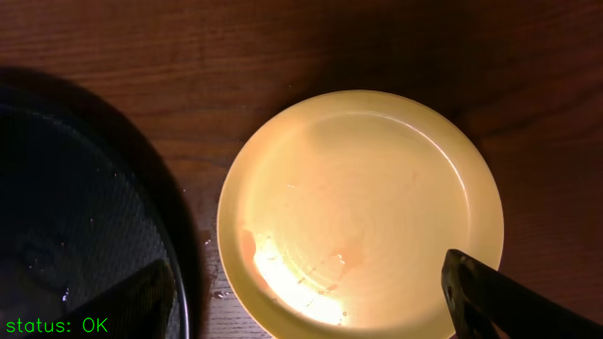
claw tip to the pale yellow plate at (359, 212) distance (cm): 14
